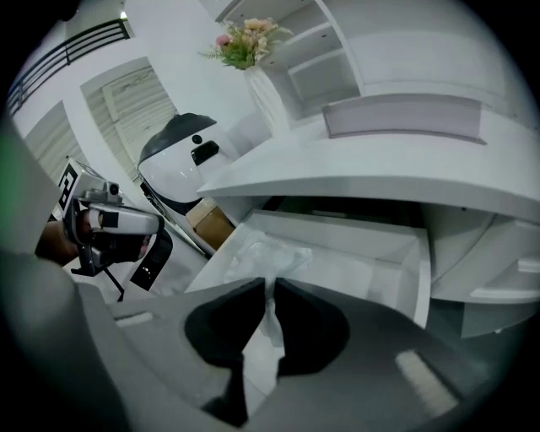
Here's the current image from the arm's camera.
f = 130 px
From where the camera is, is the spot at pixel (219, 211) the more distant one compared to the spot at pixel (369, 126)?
yes
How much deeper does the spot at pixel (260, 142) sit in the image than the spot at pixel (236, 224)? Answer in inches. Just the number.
18.3
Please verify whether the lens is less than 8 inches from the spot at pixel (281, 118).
no
